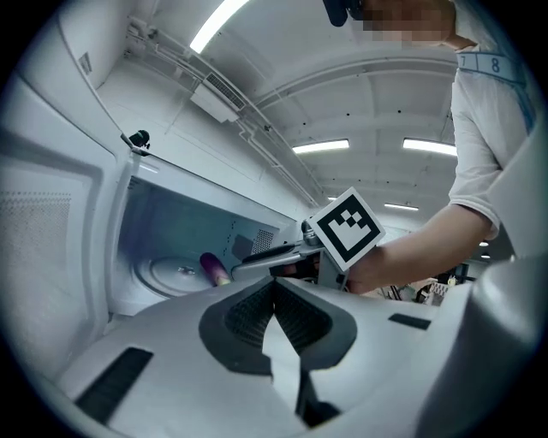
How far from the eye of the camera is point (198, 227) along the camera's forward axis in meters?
0.40

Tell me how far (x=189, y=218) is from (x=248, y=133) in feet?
9.47

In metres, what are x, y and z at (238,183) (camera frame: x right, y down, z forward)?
(-0.909, -0.850, 3.184)

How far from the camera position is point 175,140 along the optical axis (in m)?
1.86

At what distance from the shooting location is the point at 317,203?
5720 millimetres

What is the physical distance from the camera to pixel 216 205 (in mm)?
190

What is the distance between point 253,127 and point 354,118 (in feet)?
7.16

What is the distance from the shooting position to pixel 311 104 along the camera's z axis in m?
2.11

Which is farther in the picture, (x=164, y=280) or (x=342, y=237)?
(x=164, y=280)

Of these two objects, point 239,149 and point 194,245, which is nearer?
point 194,245

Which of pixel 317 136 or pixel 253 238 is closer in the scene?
pixel 253 238

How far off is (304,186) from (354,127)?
2.75 m

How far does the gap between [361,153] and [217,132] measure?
369.4 centimetres

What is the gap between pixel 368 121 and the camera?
1940 mm

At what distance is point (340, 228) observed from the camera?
0.12 meters

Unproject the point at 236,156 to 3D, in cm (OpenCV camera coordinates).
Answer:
(-92.6, -150.9, 297.7)

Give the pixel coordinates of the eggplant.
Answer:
(215, 269)

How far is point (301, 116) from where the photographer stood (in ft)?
8.23
